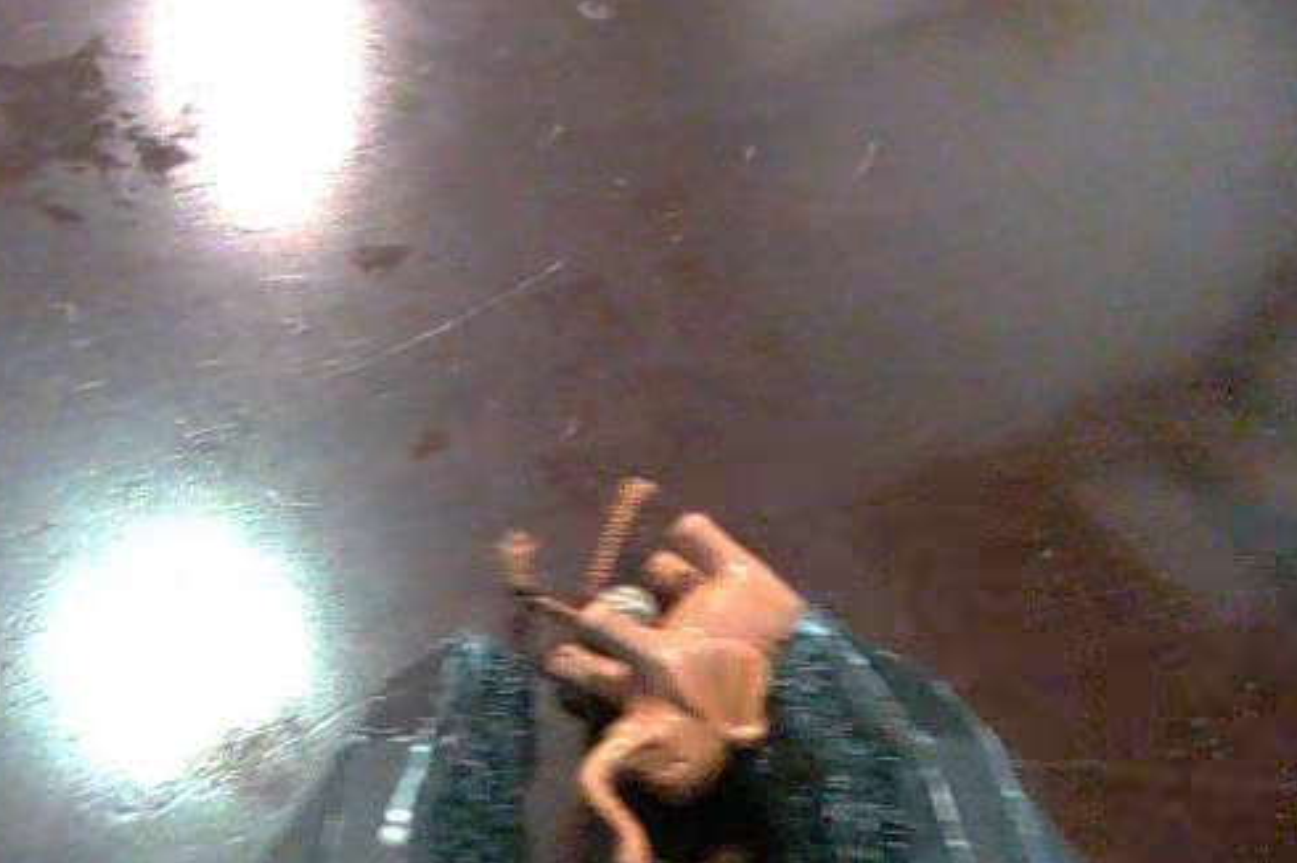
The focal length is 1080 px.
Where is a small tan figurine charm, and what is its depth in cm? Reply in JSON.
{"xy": [686, 668], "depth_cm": 10.1}
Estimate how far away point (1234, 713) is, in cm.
12.7
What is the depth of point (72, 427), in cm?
12.4
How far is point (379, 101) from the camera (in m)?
0.163
